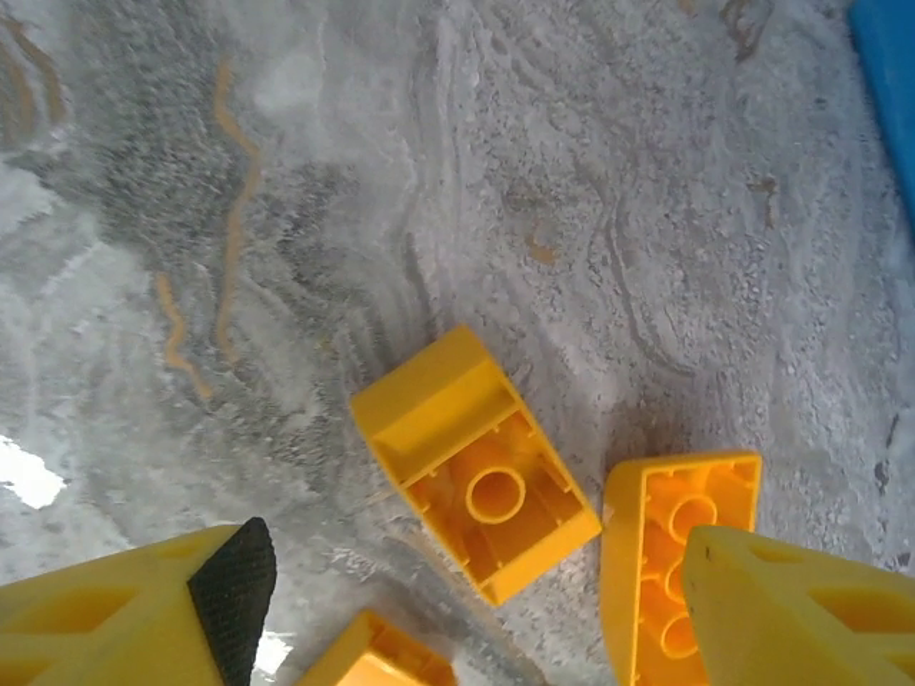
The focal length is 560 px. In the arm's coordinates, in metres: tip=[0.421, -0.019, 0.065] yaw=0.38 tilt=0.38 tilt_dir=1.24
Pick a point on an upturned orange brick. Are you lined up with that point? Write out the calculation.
Upturned orange brick: at (476, 465)
Spot straight below the gripper: (438, 484)
Gap right in the picture ≈ 0.008 m
Gap up in the picture ≈ 0.004 m
Picture right, in the arm's axes = (cos(yaw), sin(yaw)) = (cos(0.38), sin(0.38)) = (0.929, 0.371)
Picture up, in the arm's axes = (-sin(yaw), cos(yaw)) = (-0.371, 0.929)
Move = gap right * picture right + gap up * picture up = 0.008 * (0.929, 0.371) + 0.004 * (-0.371, 0.929) = (0.006, 0.007) m
Target = tip + move = (0.421, -0.019) + (0.006, 0.007) = (0.427, -0.012) m
Distance to move = sqrt(0.006^2 + 0.007^2) = 0.009 m
Lined up (within 0.02 m)? 0.009 < 0.02, so yes
